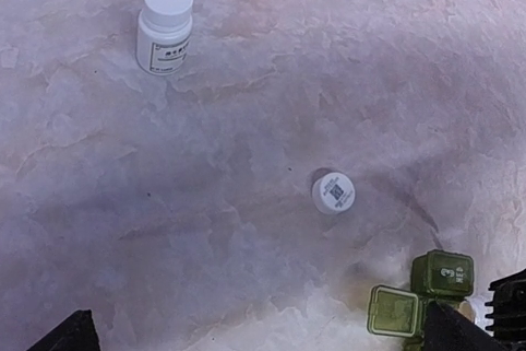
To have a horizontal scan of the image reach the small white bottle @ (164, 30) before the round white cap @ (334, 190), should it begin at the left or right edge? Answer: left
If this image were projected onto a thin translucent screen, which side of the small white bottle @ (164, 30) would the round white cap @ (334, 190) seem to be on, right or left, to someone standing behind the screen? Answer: left
